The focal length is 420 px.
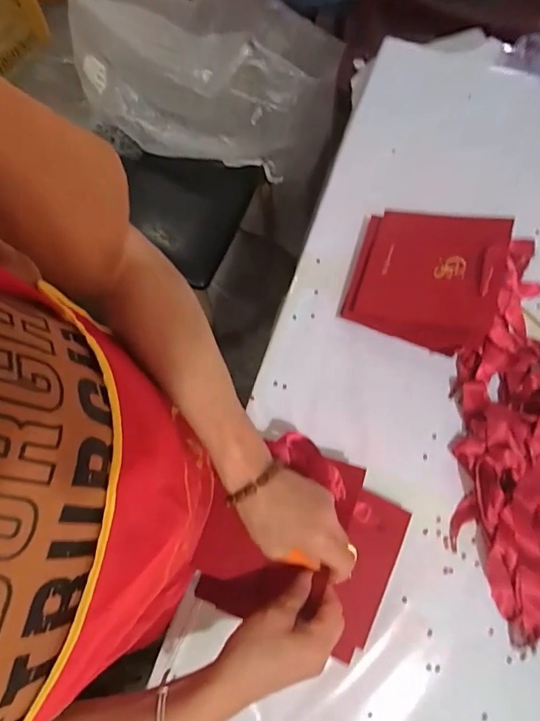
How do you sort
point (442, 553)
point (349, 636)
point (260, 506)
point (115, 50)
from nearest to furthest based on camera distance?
point (260, 506), point (349, 636), point (442, 553), point (115, 50)

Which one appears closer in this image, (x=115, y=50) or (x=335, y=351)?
(x=335, y=351)

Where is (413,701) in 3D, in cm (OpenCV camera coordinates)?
(14.1, 33.4, 38.0)

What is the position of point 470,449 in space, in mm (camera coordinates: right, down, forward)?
(211, 96, 441)

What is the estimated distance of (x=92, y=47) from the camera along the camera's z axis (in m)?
1.010

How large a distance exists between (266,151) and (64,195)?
3.031ft

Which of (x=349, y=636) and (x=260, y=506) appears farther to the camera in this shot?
(x=349, y=636)

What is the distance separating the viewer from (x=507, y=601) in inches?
15.73

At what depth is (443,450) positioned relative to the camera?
0.456 m

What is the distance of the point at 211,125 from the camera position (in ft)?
3.359

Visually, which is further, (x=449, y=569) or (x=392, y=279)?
(x=392, y=279)

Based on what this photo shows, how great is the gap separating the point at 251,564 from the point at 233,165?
3.279 feet

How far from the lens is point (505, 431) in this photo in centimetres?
43.1

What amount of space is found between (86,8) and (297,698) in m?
1.277

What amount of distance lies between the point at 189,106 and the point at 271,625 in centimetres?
105.4

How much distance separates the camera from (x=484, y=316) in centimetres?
43.5

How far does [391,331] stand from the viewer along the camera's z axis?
1.616 feet

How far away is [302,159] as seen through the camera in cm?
110.9

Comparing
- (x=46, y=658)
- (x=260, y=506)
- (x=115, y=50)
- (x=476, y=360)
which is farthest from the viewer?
(x=115, y=50)

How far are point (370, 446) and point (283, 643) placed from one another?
0.231m

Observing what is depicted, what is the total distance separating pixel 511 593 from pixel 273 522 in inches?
10.65

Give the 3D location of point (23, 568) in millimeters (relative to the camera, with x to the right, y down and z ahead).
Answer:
(-90, 76, 144)

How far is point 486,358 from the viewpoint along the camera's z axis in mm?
472
